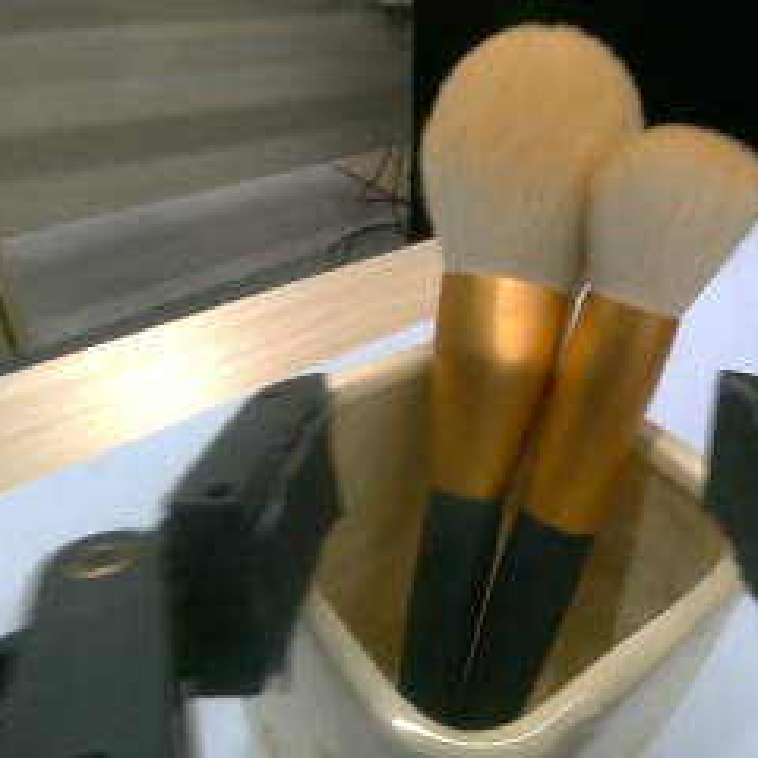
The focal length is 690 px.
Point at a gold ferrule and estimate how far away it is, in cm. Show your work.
Location: (503, 317)
Endpoints: (457, 494), (511, 280)
Apparent span = sqrt((511 - 457)**2 + (494 - 280)**2) = 221 px
True span ~ 4.5 cm
Distance = focal length * true span / apparent span = 690 * 4.5 / 221 = 14.0 cm
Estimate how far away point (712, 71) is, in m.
0.952
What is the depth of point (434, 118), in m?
0.138
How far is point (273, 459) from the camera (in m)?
0.077
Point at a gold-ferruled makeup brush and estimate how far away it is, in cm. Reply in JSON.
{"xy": [680, 194], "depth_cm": 11.6}
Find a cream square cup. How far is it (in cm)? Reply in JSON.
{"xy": [661, 589], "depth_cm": 14.5}
